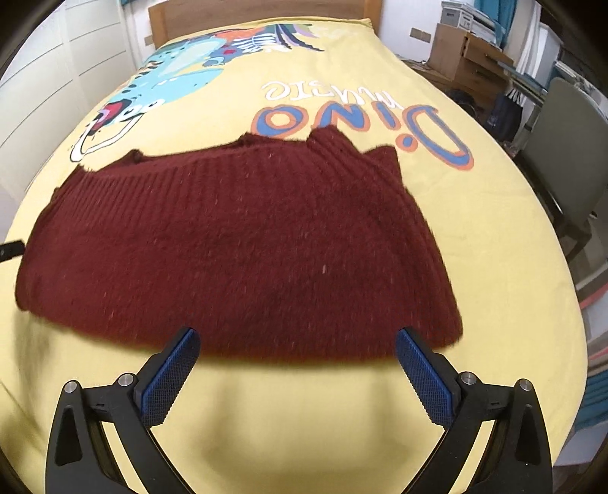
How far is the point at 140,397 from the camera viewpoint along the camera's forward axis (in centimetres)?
5.4

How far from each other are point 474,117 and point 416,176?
4.821 feet

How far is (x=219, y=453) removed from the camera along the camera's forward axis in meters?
0.112

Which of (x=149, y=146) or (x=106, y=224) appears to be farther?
(x=149, y=146)

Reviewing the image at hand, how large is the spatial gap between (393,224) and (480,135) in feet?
1.406

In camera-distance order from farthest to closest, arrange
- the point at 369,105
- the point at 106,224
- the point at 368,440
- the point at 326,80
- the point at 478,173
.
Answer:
the point at 326,80
the point at 369,105
the point at 478,173
the point at 106,224
the point at 368,440

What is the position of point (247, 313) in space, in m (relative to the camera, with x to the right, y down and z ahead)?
(-0.034, 0.034, 0.146)

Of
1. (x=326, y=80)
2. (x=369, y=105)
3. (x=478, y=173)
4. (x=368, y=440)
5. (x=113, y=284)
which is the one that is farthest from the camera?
(x=326, y=80)

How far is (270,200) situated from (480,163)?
0.344m

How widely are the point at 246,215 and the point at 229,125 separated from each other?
0.660ft

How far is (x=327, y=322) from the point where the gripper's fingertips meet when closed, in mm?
27

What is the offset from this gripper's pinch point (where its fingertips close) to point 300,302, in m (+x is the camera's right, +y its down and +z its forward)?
(-0.001, -0.009, 0.022)

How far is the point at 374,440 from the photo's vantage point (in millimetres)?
121

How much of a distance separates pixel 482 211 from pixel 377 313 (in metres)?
0.201

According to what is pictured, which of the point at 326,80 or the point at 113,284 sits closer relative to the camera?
the point at 113,284

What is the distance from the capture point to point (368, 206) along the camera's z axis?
17.6 centimetres

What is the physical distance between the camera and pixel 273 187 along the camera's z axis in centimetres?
18.2

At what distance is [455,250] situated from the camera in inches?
7.43

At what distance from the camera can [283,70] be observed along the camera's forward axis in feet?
1.430

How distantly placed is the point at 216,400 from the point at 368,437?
108 millimetres

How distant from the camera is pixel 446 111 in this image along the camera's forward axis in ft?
1.224

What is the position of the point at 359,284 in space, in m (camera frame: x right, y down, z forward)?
(0.040, 0.017, 0.157)

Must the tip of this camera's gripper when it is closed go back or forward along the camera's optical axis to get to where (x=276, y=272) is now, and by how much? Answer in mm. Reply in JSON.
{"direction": "forward", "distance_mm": 26}

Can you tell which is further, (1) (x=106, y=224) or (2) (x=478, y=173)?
(2) (x=478, y=173)

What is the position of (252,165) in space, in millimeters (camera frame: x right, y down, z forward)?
(-42, -84, 194)

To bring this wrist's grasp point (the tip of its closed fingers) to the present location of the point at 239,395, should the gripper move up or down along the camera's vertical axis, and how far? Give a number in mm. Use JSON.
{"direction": "down", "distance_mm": 56}

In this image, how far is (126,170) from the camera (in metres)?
0.215
